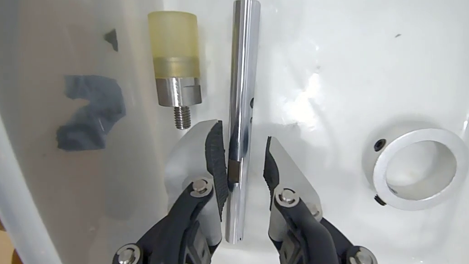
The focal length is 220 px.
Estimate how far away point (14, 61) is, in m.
0.06
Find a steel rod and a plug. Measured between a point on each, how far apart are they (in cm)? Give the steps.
Steel rod: pixel (243, 71), depth ≈ 11.8 cm
Plug: pixel (173, 58), depth ≈ 10.7 cm
Gap across the image ≈ 3.5 cm
Depth gap = 11.8 - 10.7 = 1.1 cm
Distance = √(gap across the image² + depth gap²) = √(3.5² + 1.1²) = 3.7 cm
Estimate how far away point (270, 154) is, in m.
0.12
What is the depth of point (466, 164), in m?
0.11
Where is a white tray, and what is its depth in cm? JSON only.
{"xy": [368, 34], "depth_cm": 11.0}
